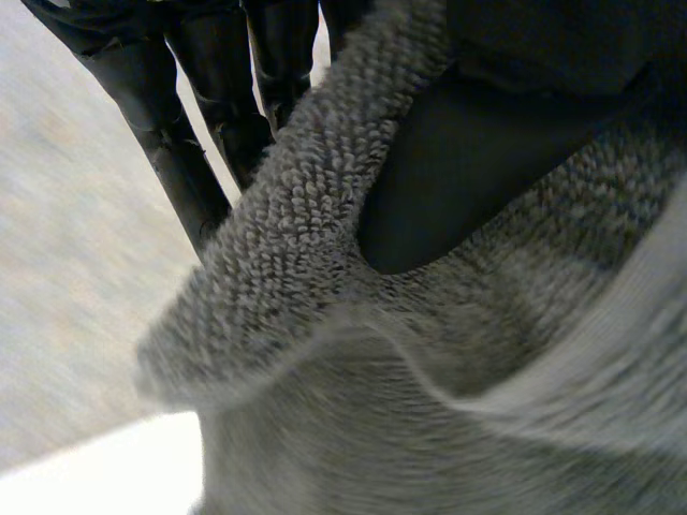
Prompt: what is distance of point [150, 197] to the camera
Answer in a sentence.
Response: The depth is 22.6 in.

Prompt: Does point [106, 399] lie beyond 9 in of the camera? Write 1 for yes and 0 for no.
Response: 1

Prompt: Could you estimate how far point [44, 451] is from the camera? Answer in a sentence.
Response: Its depth is about 20.7 in.

